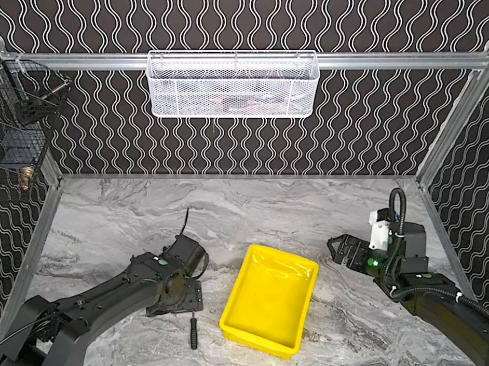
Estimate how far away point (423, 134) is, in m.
1.144
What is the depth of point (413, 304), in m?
0.644
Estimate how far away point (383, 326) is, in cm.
92.4
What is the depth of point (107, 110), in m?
1.096
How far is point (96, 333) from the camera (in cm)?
51.2
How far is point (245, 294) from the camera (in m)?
0.966
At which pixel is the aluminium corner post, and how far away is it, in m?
(483, 80), 0.972 m
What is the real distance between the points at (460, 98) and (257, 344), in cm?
84.6
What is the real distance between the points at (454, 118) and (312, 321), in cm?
68.5
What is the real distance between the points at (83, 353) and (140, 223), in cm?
66.5
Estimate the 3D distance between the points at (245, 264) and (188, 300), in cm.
19.4
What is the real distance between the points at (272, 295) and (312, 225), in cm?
26.9
